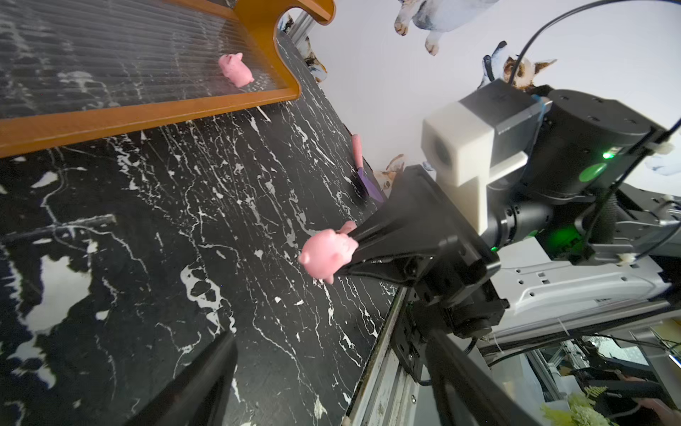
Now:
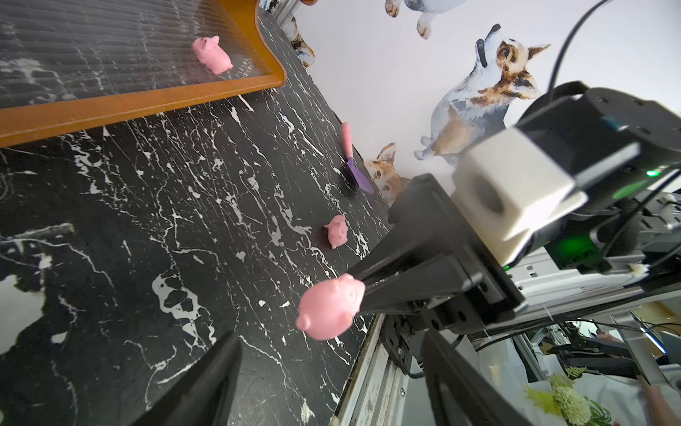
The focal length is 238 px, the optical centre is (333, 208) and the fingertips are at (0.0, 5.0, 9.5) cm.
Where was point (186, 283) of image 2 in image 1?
[210, 275]
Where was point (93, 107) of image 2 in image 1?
[133, 113]
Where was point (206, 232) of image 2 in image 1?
[227, 230]
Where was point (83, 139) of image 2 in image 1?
[124, 141]
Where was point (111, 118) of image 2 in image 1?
[148, 123]
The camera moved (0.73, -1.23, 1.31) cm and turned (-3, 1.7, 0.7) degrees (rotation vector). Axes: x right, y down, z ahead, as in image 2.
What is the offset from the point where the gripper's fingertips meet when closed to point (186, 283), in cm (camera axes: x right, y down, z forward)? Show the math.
Match in image 1: (210, 275)
Lens distortion: small
Corrected for the turn = (210, 275) rotated by (3, -1.7, -0.7) degrees = (203, 264)
Shift in y = 264 − 283 = -19 px
Pixels from centre = 264 − 208 = 56 px
Depth = (focal length × move down − pixels from centre × move ahead) ÷ shift = (238 × (-1.23) − 56 × 1.31) ÷ (-19) = (-292.74 − 73.36) ÷ (-19) = -366.1 ÷ (-19) = 19.3 cm
Right of the camera ≈ -11.9 cm
Down from the camera ≈ 5.8 cm
From the fingertips = (right, down, depth) − fingertips = (-11.9, 5.8, 19.3) − (0.0, 5.0, 9.5) = (-11.9, 0.8, 9.8) cm
Between the fingers? no
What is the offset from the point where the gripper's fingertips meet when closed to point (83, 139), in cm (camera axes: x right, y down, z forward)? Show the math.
Match in image 1: (124, 141)
Lens distortion: small
Corrected for the turn = (124, 141) rotated by (3, -1.7, -0.7) degrees = (107, 128)
Shift in x = 107 − 83 = 24 px
Pixels from centre = 107 − 333 = -226 px
Depth = (focal length × move right − pixels from centre × move ahead) ÷ shift = (238 × 0.73 − (-226) × 1.31) ÷ 24 = (173.74 − (-296.06)) ÷ 24 = 469.8 ÷ 24 = 19.6 cm
Right of the camera ≈ -20.7 cm
Down from the camera ≈ -5.3 cm
From the fingertips = (right, down, depth) − fingertips = (-20.7, -5.3, 19.6) − (0.0, 5.0, 9.5) = (-20.7, -10.3, 10.1) cm
Between the fingers? no
